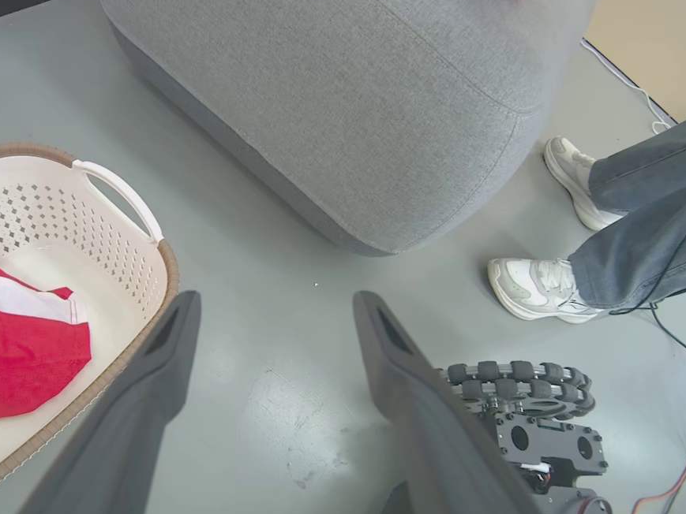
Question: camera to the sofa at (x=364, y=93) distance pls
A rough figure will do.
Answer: Roughly 38 cm.

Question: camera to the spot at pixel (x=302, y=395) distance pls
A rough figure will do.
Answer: Roughly 51 cm.

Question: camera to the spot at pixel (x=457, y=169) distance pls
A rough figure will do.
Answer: Roughly 41 cm.

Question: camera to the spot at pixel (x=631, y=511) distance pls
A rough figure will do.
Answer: Roughly 73 cm.

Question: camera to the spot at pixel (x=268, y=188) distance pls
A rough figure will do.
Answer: Roughly 63 cm.

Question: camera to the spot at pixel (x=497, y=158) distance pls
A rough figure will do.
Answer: Roughly 40 cm.

